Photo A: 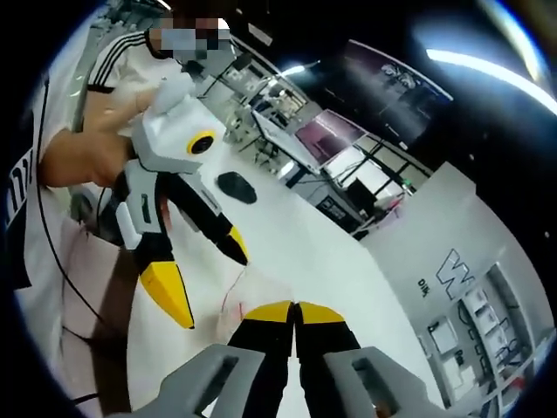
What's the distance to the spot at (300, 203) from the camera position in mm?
716

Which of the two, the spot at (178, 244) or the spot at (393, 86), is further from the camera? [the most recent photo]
spot at (393, 86)

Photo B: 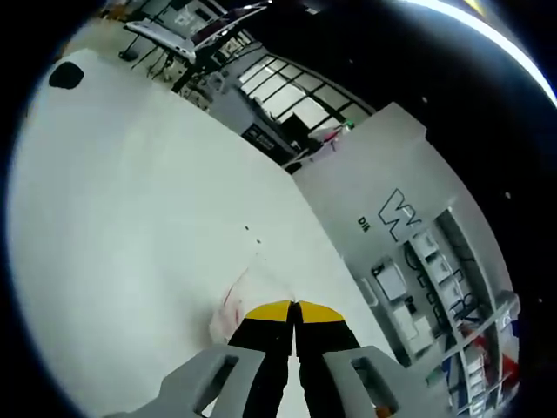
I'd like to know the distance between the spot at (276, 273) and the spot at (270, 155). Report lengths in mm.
2291

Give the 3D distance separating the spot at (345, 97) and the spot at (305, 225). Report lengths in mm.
3986

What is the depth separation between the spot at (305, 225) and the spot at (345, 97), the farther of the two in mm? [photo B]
2685

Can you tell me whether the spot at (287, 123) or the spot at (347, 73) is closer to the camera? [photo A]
spot at (347, 73)

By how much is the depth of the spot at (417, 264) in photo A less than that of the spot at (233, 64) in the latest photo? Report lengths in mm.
1385

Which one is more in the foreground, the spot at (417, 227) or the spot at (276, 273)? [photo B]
spot at (276, 273)

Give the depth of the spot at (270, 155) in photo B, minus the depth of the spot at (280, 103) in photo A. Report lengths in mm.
-2229

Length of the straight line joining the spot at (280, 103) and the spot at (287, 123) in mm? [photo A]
662

